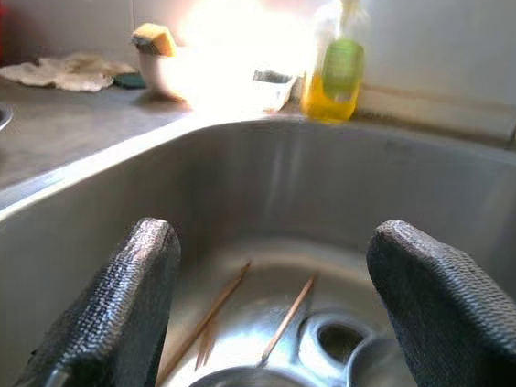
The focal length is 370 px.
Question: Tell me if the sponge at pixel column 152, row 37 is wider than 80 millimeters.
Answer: no

